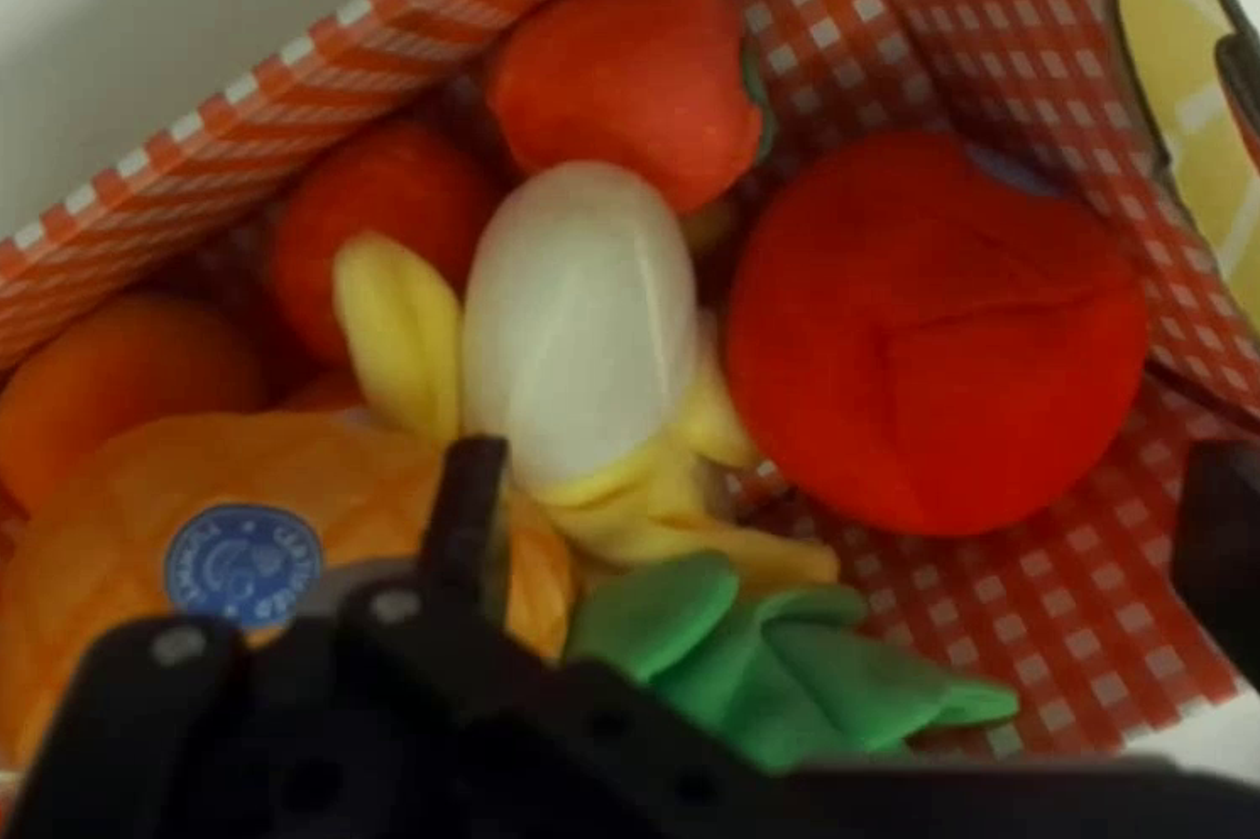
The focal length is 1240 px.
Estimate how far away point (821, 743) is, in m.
0.211
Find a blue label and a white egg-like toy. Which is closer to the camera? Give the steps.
Blue label: pixel (244, 557), depth: about 18.6 cm
White egg-like toy: pixel (582, 320), depth: about 22.1 cm
Depths: 18.6 < 22.1
Closer to the camera: blue label
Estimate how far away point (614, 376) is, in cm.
22.4
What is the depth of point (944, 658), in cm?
25.3
